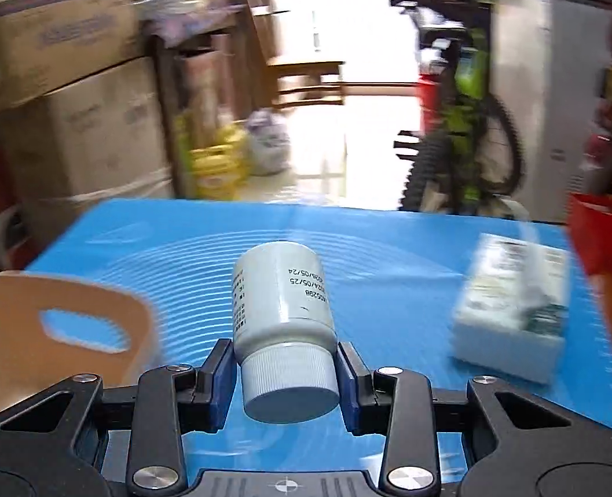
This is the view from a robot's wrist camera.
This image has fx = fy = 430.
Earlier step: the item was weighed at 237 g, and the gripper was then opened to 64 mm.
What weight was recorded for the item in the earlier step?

237 g

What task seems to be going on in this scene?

A gripper is picking up or moving a small white bottle above a table.

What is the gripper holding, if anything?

A white bottle with a ridged cap

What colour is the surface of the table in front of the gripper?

Blue

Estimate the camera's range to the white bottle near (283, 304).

12.4 cm

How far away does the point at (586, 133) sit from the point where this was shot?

111.2 cm

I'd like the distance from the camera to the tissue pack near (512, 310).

30.5 cm

